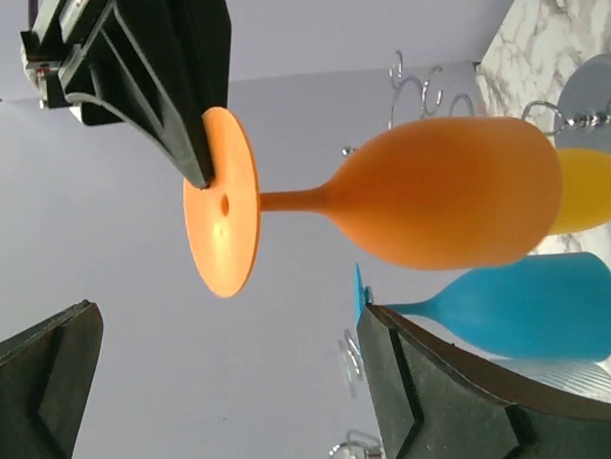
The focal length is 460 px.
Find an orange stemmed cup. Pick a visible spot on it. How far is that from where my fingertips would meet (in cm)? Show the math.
Where the fingertips would meet: at (229, 316), depth ≈ 14.9 cm
Orange stemmed cup: at (442, 193), depth ≈ 19.5 cm
Ahead = object depth - fingertip depth = 19.5 - 14.9 = 4.6 cm
Right of the fingertips ≈ 8.9 cm
Down from the fingertips ≈ -4.7 cm
Straight-line distance = √(ahead² + right² + down²) = √(4.6² + 8.9² + (-4.7)²) = 11.1 cm
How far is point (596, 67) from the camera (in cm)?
52.6
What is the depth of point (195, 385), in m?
0.721
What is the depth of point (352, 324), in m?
0.739
